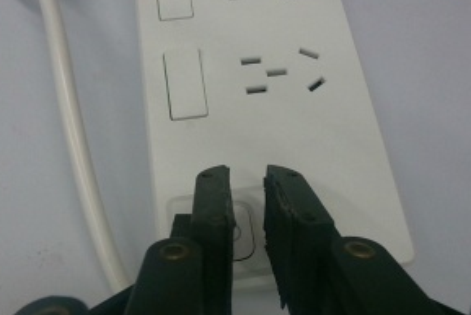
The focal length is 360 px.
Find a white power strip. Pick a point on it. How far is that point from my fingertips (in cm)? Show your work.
Where the fingertips would meet: at (244, 194), depth ≈ 11.2 cm
White power strip: at (258, 98), depth ≈ 13.1 cm
Forward = object depth − fingertip depth = 13.1 − 11.2 = 1.9 cm
Right of the fingertips ≈ 0.7 cm
Down from the fingertips ≈ -3.4 cm
Distance = √(forward² + right² + down²) = √(1.9² + 0.7² + (-3.4)²) = 4.0 cm
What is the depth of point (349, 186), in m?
0.12
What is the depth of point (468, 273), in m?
0.14
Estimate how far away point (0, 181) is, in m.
0.15
